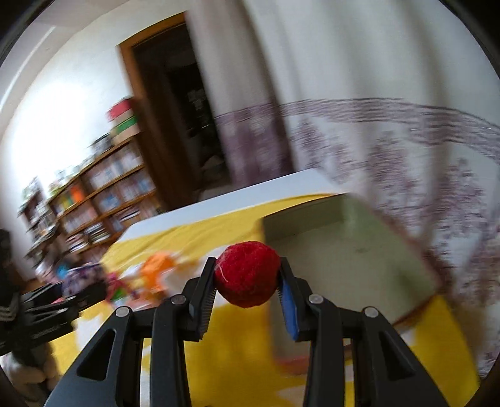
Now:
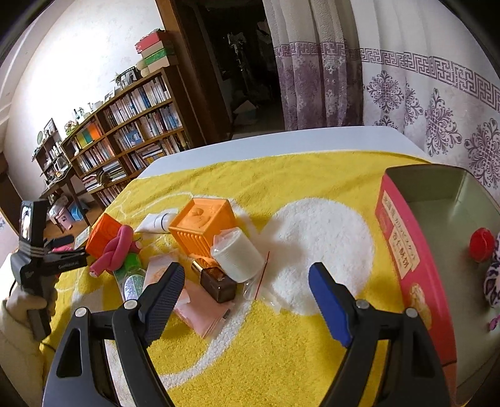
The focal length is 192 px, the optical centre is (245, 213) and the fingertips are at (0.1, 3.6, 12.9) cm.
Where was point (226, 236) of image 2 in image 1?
[166, 272]
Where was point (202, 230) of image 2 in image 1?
[154, 270]
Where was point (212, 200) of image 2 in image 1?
[167, 251]
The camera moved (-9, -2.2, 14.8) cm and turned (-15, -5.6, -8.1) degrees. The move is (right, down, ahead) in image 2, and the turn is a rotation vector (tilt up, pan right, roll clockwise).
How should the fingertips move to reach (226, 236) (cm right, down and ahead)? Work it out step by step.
In image 1: (166, 272)
Lens distortion: too large to triangulate
Depth by eye ≈ 17.2 cm
Right of the camera = (x - centre x) × depth / focal length = (226 - 245) × 17.2 / 192 = -1.7 cm
Down from the camera = (y - centre y) × depth / focal length = (236 - 213) × 17.2 / 192 = 2.1 cm
From the fingertips = (right, down, depth) - fingertips = (-1.7, 2.1, 17.2) - (0.1, 3.6, 12.9) = (-1.8, -1.5, 4.3) cm
Between the fingers? no
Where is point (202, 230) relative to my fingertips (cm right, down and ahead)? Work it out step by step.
In image 1: (154, 270)
Lens distortion: too large to triangulate
Depth by eye ≈ 18.2 cm
Right of the camera ≈ -4.3 cm
Down from the camera ≈ 1.6 cm
From the fingertips = (right, down, depth) - fingertips = (-4.3, 1.6, 18.2) - (0.1, 3.6, 12.9) = (-4.4, -2.0, 5.3) cm
Between the fingers? no
